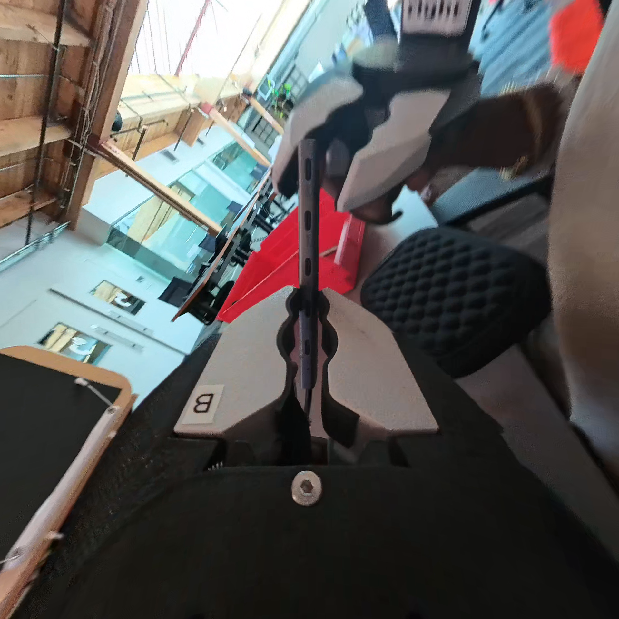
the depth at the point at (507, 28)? 2242 millimeters
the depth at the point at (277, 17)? 4717 millimeters
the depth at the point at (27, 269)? 4095 millimeters
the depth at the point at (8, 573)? 329 millimeters
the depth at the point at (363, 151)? 115 millimeters
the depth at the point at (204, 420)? 68 millimeters
